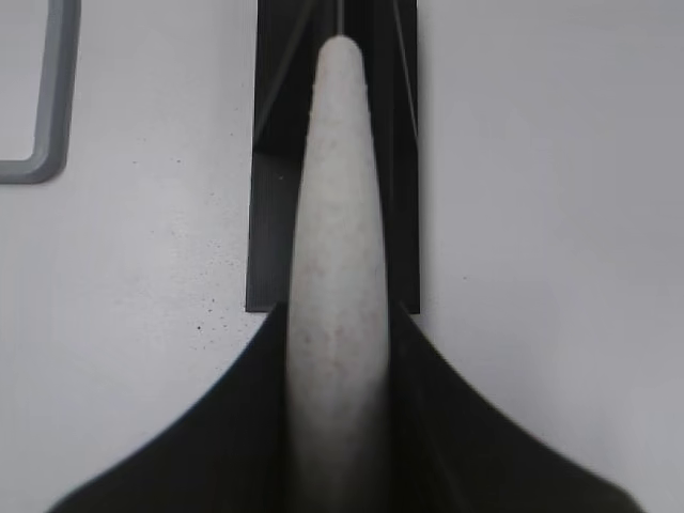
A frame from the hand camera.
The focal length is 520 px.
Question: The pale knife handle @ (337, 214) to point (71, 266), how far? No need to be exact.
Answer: roughly 177 millimeters

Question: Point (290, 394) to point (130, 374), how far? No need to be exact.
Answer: roughly 161 millimeters

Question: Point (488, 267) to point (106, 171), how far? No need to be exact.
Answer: roughly 180 millimeters

